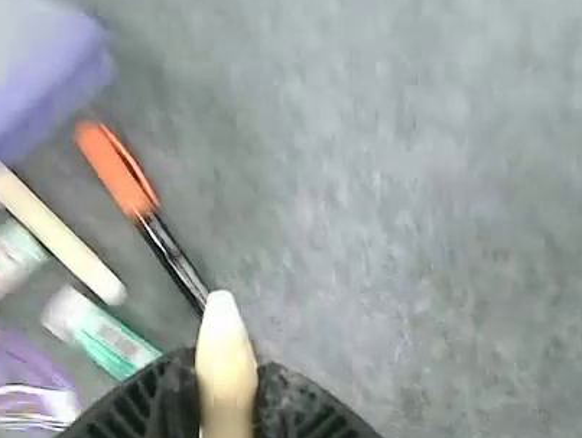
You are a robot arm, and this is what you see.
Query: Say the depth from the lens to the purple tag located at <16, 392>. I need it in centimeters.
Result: The camera is 27.2 cm from the purple tag located at <16, 392>.
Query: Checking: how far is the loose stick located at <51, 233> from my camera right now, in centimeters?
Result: That's 28.0 cm.
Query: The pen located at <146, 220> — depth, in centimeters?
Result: Somewhere near 28.8 cm.
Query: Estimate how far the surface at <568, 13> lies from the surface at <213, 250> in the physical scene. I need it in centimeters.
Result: roughly 20.6 cm
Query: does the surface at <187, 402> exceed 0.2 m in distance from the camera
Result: No.
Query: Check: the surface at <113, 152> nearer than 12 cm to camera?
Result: No.
